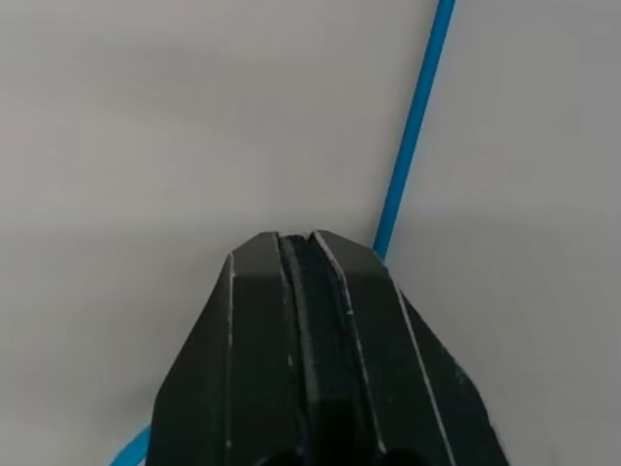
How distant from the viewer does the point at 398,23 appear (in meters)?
0.100

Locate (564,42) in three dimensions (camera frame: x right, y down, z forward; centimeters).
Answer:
(4.0, -3.0, 9.8)

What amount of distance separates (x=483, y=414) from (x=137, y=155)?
0.240 feet

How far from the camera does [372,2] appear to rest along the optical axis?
0.329 feet

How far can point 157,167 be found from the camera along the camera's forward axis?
106mm

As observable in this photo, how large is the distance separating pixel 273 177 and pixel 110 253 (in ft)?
0.108

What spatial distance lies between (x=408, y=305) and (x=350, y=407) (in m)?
0.015

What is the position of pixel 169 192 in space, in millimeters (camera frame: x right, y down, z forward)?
(-25, -7, 106)

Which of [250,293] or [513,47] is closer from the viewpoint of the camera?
[250,293]

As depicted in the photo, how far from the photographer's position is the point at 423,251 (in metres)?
0.103

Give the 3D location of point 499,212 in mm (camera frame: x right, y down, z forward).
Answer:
(30, -3, 100)

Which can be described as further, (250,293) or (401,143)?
(401,143)

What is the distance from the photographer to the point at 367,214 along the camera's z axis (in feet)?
0.338

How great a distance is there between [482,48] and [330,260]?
0.047m

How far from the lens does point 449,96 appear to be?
0.330 feet

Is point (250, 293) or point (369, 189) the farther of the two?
point (369, 189)

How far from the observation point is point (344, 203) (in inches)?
4.05

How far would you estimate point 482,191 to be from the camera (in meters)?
0.100

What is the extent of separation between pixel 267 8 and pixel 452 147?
0.129 feet

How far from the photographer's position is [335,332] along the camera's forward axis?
69 millimetres
